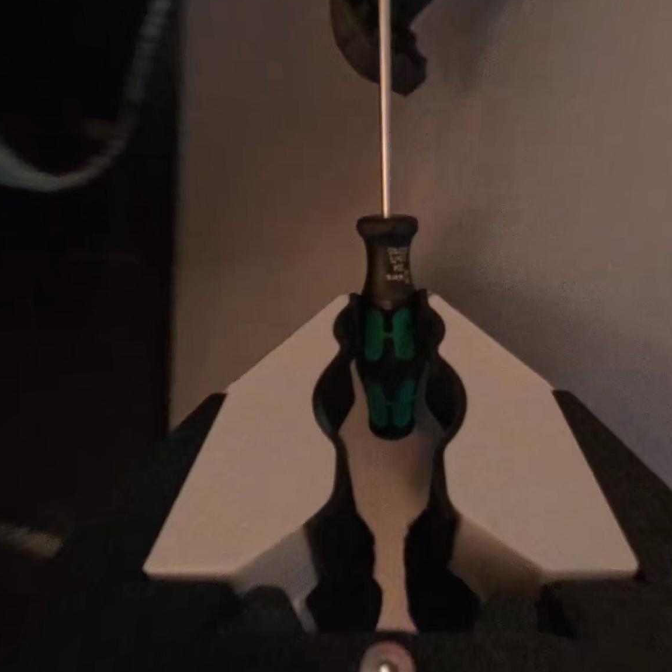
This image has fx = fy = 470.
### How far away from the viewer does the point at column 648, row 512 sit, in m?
0.064 meters

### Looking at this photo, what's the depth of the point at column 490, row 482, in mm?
72 millimeters

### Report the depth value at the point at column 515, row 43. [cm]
15.7 centimeters

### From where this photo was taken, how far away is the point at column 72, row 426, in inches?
11.6 inches

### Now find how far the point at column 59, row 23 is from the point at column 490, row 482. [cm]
35.1 centimeters

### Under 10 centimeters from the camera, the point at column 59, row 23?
no

